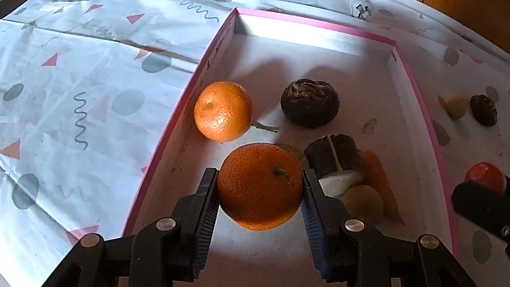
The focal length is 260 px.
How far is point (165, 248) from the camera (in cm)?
6.8
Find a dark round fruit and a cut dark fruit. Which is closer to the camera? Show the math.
Dark round fruit: pixel (310, 102), depth ≈ 18.5 cm
Cut dark fruit: pixel (334, 157), depth ≈ 14.0 cm
Comparison: 14.0 < 18.5
Closer: cut dark fruit
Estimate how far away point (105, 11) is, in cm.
31.5
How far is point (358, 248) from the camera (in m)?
0.07
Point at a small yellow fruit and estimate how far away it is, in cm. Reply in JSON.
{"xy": [364, 203], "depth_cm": 13.6}
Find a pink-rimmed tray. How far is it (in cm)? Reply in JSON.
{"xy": [177, 108], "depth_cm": 16.1}
